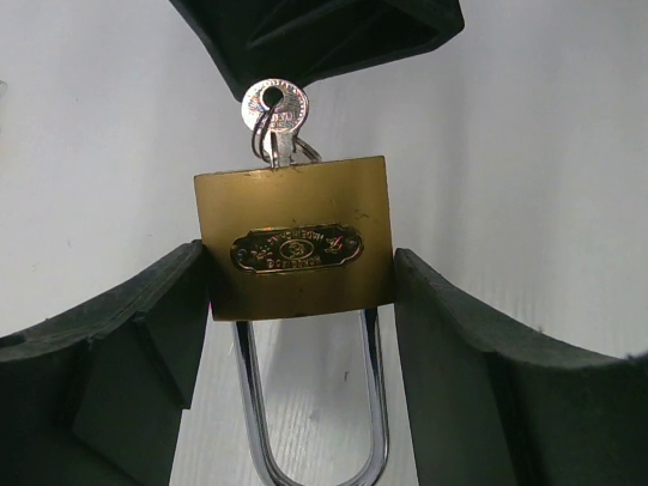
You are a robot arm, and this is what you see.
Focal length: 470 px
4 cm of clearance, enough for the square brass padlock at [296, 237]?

no

